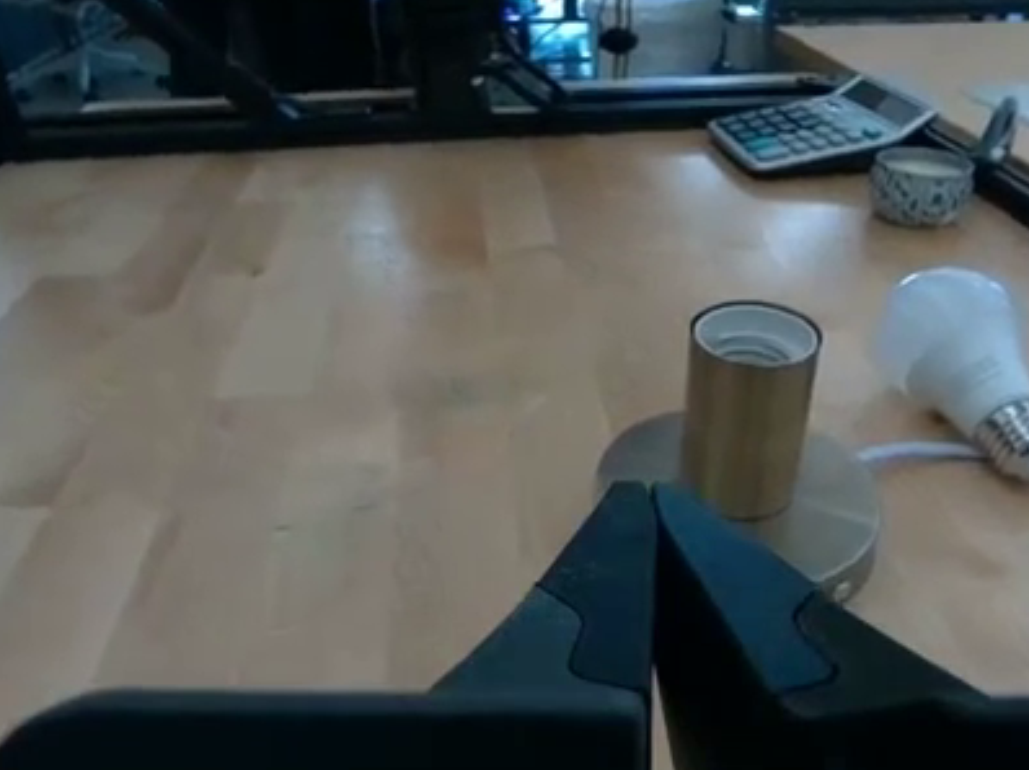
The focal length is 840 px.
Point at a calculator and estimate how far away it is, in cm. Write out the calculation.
Location: (810, 135)
Edges: (735, 161), (923, 103)
Apparent size = √((923 - 735)² + (161 - 103)²) = 197 px
True size ≈ 14.7 cm
Distance from the camera = focal length · true size / apparent size = 840 · 14.7 / 197 = 62.7 cm
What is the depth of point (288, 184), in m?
0.625
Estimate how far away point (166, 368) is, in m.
0.402
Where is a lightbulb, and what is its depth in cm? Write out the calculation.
Location: (950, 334)
Edges: (923, 273), (994, 464)
Apparent size = √((994 - 923)² + (464 - 273)²) = 204 px
True size ≈ 8.5 cm
Distance from the camera = focal length · true size / apparent size = 840 · 8.5 / 204 = 35.0 cm
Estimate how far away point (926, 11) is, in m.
2.263
